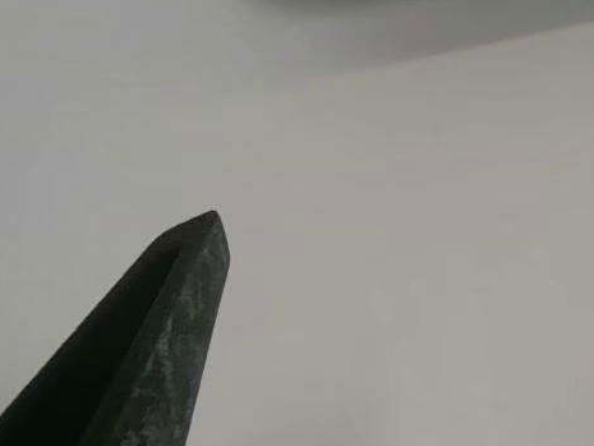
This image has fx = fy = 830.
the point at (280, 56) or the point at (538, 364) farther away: point at (280, 56)
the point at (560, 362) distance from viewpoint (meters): 0.35
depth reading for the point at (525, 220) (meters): 0.39
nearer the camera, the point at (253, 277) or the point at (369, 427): point at (369, 427)
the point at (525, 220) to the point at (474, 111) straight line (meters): 0.07
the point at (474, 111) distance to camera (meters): 0.43
